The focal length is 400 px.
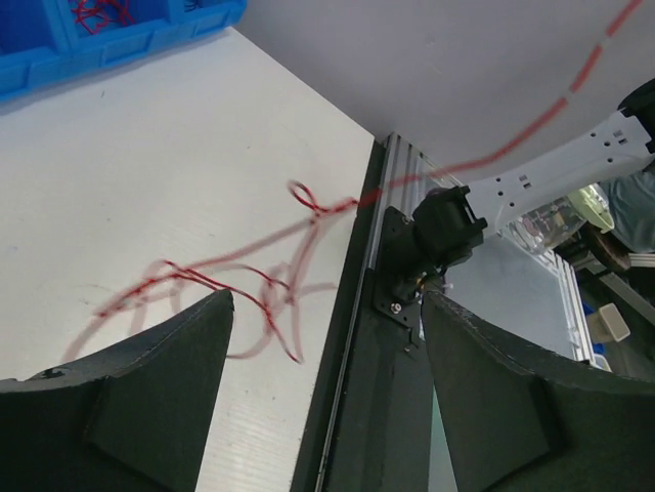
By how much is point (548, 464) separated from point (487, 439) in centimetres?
2.3

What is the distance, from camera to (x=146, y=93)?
0.474 meters

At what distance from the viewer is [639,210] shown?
166.1cm

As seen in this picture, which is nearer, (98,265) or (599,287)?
(98,265)

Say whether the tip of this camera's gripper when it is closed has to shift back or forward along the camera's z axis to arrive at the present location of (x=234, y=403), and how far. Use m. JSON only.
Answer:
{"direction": "forward", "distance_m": 0.221}

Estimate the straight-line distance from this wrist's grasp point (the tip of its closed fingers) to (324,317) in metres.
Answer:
0.334

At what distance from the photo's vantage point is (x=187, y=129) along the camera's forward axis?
0.486 m

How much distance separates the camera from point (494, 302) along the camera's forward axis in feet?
2.311

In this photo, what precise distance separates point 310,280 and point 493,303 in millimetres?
379

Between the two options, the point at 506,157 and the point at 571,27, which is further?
the point at 506,157

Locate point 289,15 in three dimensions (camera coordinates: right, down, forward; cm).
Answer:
(-6.8, -39.0, 65.8)

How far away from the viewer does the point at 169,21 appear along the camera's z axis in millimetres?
468

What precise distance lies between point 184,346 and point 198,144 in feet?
1.417

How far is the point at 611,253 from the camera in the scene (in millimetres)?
1763

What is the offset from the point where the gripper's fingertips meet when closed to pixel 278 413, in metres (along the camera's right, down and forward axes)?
(-0.048, 0.139, 0.240)

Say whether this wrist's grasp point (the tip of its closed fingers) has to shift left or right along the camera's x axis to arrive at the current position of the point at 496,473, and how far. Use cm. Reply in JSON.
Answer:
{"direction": "right", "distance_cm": 3.7}

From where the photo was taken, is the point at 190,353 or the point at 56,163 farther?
the point at 56,163

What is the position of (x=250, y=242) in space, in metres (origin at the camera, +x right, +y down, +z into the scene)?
(-0.092, -0.012, 0.465)

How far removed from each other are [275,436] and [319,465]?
57 mm

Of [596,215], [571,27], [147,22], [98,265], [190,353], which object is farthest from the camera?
[596,215]

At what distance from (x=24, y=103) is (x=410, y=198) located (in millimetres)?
544

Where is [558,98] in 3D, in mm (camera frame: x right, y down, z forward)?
(389, -261, 678)

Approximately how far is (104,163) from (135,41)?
5.82 inches

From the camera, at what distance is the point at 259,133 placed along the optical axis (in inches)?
21.96

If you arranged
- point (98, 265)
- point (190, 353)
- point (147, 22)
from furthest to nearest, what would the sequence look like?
1. point (147, 22)
2. point (98, 265)
3. point (190, 353)

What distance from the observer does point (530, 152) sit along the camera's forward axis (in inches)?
30.02

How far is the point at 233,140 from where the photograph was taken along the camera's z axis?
523 mm
